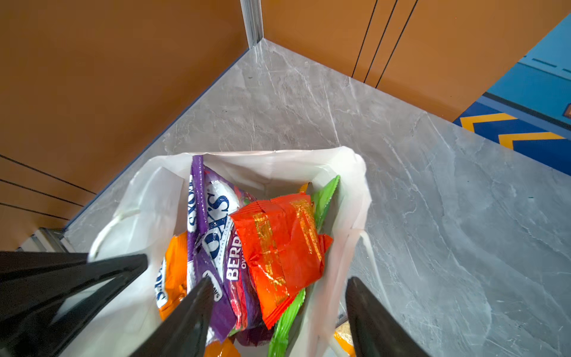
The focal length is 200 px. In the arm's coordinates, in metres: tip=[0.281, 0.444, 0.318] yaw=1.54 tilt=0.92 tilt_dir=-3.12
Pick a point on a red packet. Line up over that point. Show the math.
Red packet: pixel (278, 244)
Spot straight below the gripper: (282, 283)
Offset right in the picture ≈ -0.004 m
Offset up in the picture ≈ 0.027 m
Picture right, in the arm's axes = (cos(yaw), sin(yaw)) = (cos(1.54), sin(1.54)) = (0.031, 1.000)
Picture up, in the arm's axes = (-sin(yaw), cos(yaw)) = (-1.000, 0.031)
Move = offset right × picture right + offset up × picture up = -0.004 × (0.031, 1.000) + 0.027 × (-1.000, 0.031) = (-0.027, -0.003) m
New position = tip + move = (0.281, 0.444) + (-0.027, -0.003) = (0.254, 0.441) m
Distance to move = √((-0.027)² + (-0.003)²) = 0.027 m
Lined up before the move (within 0.02 m)? 0.027 ≥ 0.02, so no
